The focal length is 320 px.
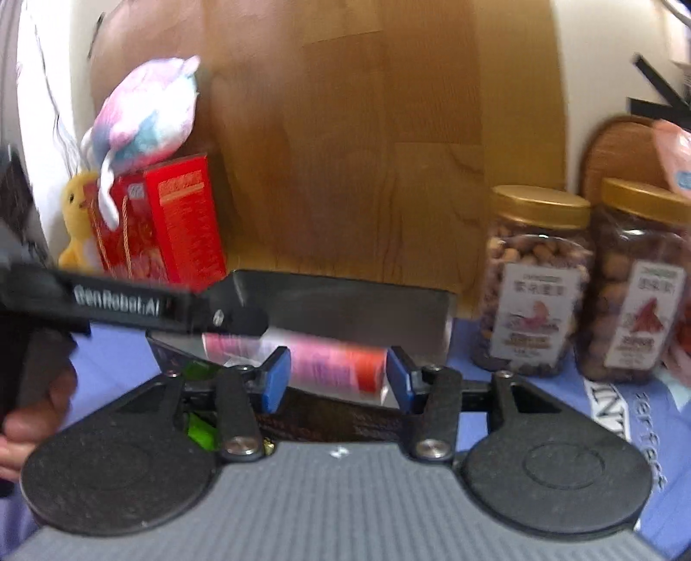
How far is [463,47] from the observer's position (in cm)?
20.2

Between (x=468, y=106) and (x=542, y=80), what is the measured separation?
0.247 ft

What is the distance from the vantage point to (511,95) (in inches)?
8.19

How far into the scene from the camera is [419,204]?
0.28 m

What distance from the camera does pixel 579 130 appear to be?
19.9cm

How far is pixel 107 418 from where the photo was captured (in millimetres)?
57

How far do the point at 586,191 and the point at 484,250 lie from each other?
0.12 metres

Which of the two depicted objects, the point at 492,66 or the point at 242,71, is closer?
the point at 492,66

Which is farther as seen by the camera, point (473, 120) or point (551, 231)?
point (473, 120)

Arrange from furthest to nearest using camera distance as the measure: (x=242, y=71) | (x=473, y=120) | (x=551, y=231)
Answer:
(x=242, y=71) → (x=473, y=120) → (x=551, y=231)

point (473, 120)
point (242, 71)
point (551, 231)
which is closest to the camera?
point (551, 231)

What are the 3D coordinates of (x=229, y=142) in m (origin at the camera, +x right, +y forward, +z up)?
(-0.127, 0.324, 0.159)

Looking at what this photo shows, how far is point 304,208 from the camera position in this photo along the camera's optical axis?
0.32 meters

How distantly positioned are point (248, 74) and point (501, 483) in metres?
0.38

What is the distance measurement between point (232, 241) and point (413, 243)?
21.6 cm

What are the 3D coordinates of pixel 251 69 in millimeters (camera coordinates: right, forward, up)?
(-98, 279, 227)

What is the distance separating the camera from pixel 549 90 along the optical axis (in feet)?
0.64

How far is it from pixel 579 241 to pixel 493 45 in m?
0.17

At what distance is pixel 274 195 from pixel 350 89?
0.448ft

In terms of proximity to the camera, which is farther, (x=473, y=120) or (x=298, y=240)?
(x=298, y=240)

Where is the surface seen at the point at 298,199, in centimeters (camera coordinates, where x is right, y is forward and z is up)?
(-4.6, 32.2, 8.6)

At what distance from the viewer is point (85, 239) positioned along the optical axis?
39.4 centimetres

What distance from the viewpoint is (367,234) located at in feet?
1.02
